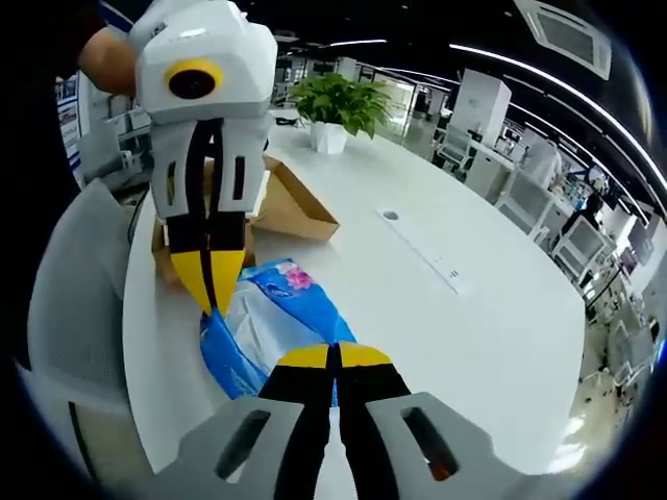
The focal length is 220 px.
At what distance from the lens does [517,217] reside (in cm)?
136.7

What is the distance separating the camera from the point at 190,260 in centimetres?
11.2

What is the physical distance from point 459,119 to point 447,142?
2.475 meters

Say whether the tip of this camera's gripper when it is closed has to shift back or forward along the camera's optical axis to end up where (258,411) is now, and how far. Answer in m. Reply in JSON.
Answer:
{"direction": "back", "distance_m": 0.078}

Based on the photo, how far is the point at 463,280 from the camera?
0.395 m

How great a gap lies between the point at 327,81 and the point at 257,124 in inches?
27.63

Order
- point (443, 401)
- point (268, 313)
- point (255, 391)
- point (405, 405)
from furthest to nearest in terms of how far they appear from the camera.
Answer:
point (443, 401) > point (268, 313) > point (255, 391) > point (405, 405)

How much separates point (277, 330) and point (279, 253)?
0.262 m

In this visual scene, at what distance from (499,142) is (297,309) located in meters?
5.932

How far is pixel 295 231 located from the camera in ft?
1.117

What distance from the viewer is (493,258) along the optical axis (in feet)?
1.541

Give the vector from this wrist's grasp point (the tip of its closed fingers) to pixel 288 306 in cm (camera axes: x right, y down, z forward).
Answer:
(-4.1, -1.6, 0.9)

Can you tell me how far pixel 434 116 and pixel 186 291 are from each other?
6.342 meters

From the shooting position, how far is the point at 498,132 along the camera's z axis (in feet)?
12.406

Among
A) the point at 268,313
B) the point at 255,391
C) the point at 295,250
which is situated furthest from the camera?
the point at 295,250

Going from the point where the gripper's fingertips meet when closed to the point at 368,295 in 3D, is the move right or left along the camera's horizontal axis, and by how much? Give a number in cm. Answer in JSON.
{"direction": "right", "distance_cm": 4.3}

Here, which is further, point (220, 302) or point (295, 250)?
point (295, 250)

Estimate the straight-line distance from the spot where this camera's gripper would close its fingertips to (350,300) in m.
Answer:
0.204

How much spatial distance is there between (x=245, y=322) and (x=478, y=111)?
5815 mm

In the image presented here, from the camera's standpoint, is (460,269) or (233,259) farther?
(460,269)

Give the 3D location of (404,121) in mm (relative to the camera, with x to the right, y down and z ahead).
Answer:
(1876, -3338, 4971)

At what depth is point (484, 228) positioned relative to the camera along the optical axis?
0.578 metres

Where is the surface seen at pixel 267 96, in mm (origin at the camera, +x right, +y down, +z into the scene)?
(-36, -81, 95)

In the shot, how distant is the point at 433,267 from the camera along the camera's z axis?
414 mm

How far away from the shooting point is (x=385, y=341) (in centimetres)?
28.5

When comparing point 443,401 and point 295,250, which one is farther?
point 295,250

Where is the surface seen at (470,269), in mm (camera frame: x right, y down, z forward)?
(306, 52, 425)
